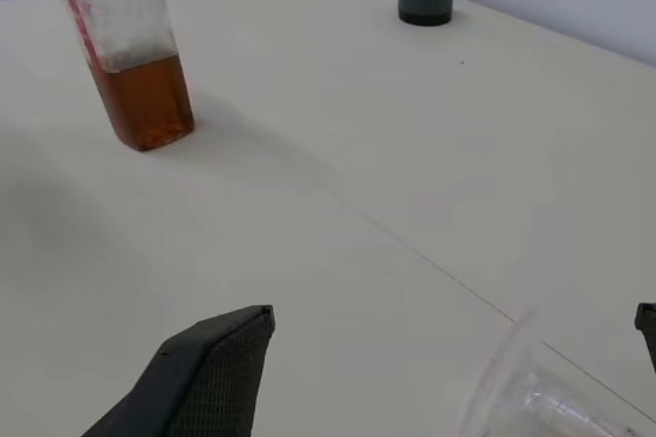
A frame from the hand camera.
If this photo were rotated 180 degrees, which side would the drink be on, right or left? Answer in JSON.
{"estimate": "right"}
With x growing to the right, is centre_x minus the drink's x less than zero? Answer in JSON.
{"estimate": "no"}
